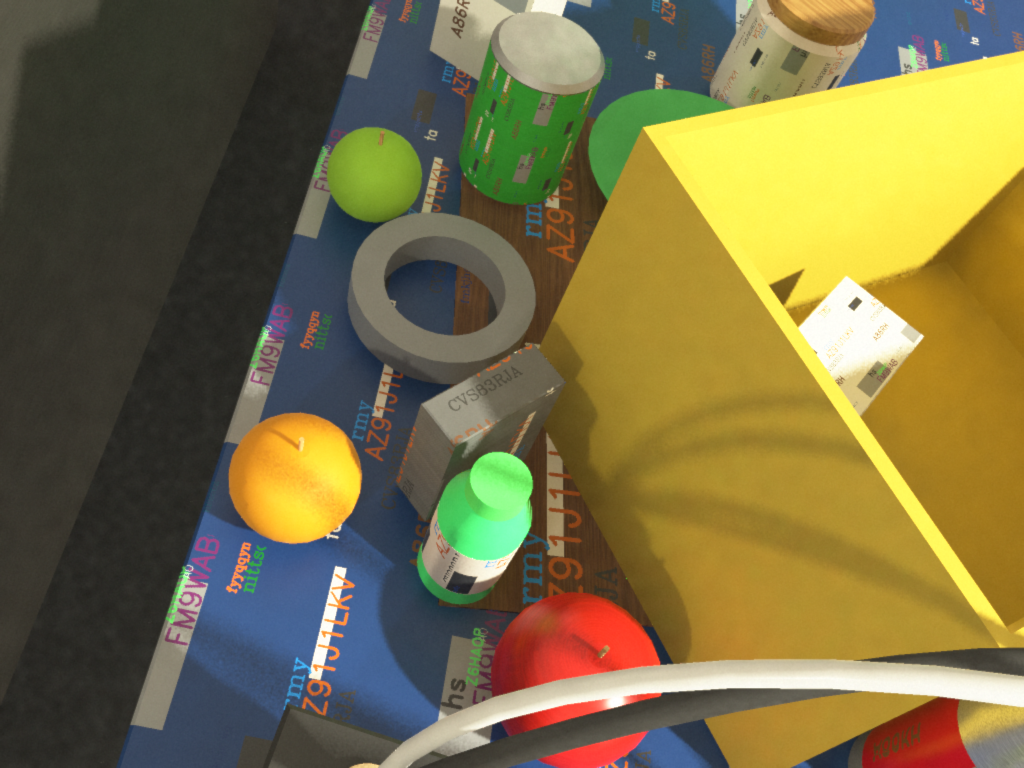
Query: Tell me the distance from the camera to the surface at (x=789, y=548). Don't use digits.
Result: Four hundred fifty millimetres
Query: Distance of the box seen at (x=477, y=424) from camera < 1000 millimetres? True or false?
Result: True
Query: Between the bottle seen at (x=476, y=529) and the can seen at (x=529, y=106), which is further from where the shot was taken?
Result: The can
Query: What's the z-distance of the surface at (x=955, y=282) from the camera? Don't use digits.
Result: Seven hundred eighty-two millimetres
